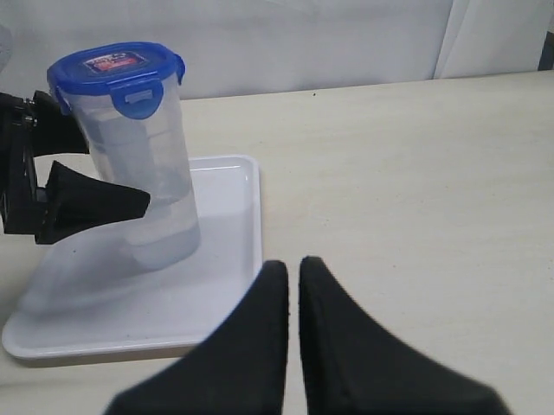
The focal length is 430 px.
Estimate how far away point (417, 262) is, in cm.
37.5
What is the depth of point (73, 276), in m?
0.38
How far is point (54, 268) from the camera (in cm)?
38.8
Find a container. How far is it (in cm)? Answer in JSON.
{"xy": [118, 88], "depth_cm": 27.6}
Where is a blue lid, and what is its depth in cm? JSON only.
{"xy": [127, 71], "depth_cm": 28.6}
